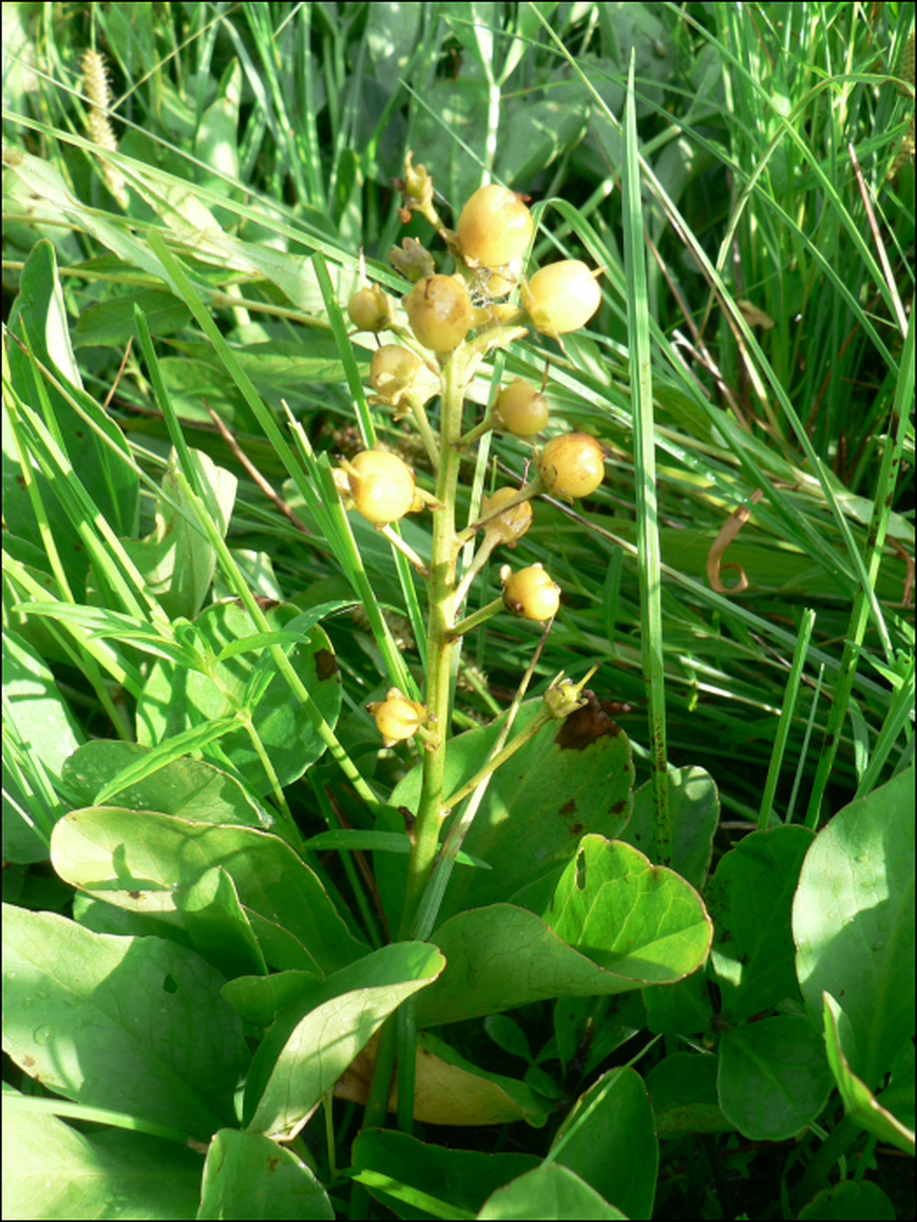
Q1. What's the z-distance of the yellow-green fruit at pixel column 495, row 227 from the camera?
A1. ~6.0 inches

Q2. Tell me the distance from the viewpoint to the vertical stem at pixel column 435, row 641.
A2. ~6.7 inches

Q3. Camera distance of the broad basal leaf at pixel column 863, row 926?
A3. ~6.7 inches

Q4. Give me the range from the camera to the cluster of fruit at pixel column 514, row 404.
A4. ~6.2 inches

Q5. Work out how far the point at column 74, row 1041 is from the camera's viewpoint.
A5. ~6.7 inches

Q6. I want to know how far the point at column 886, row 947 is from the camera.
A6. ~6.7 inches

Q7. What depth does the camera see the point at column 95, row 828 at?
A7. ~7.0 inches

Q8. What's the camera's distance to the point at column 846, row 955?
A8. ~6.7 inches

